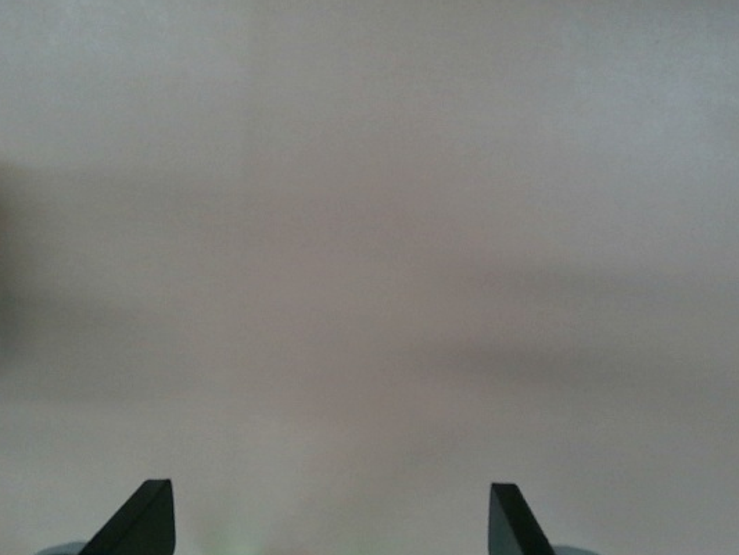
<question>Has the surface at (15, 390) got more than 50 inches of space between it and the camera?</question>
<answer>no</answer>
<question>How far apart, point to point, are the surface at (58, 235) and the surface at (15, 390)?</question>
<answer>197 millimetres</answer>
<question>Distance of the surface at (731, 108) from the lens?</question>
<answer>543 millimetres</answer>
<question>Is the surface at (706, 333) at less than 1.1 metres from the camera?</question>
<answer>yes</answer>
